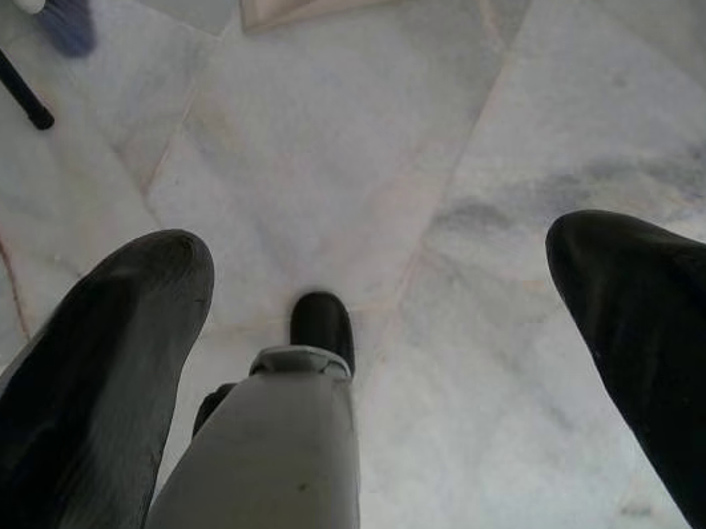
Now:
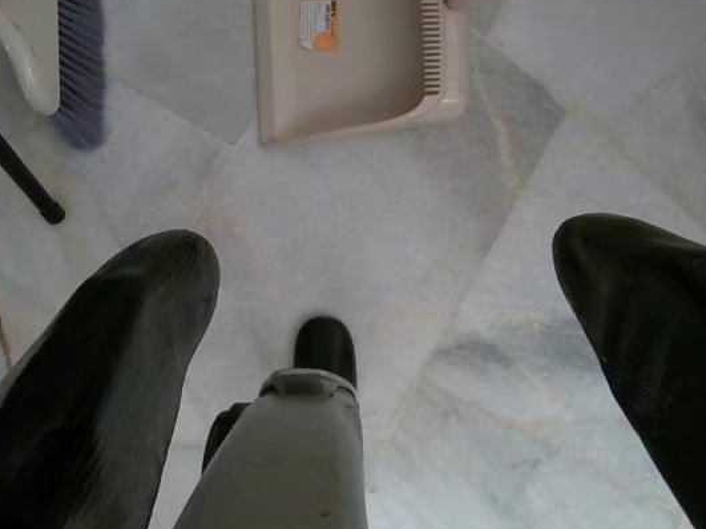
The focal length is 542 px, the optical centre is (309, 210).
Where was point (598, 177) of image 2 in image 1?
[582, 34]
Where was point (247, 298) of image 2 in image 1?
[244, 185]
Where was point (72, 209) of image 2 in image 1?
[61, 114]
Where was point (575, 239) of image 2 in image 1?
on the gripper
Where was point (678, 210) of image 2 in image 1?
[662, 59]
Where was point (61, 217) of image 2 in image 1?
[51, 122]
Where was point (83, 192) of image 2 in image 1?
[70, 96]
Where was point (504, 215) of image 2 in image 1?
[492, 80]
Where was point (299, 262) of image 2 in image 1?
[293, 145]
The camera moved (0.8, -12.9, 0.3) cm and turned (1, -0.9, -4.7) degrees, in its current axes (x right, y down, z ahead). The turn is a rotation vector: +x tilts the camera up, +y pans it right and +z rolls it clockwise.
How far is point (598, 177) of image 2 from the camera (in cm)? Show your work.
In image 1: (582, 34)
Lens distortion: small
Corrected for the turn = (582, 34) rotated by (-1, 0.9, 4.7) degrees = (605, 66)
Parallax in y = 66 - 177 = -111 px
Pixels from centre = 66 - 210 = -144 px
Depth = (focal length · move down - pixels from centre · move ahead) / parallax = (542 · (-12.9) - (-144) · 0.3) / (-111) = (-6991.8 - (-43.2)) / (-111) = -6948.6 / (-111) = 62.6 cm
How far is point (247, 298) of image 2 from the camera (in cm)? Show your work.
In image 1: (244, 185)
Lens distortion: small
Corrected for the turn = (244, 185) rotated by (-1, 0.9, 4.7) degrees = (255, 190)
Parallax in y = 190 - 298 = -108 px
Pixels from centre = 190 - 210 = -20 px
Depth = (focal length · move down - pixels from centre · move ahead) / parallax = (542 · (-12.9) - (-20) · 0.3) / (-108) = (-6991.8 - (-6)) / (-108) = -6985.8 / (-108) = 64.7 cm
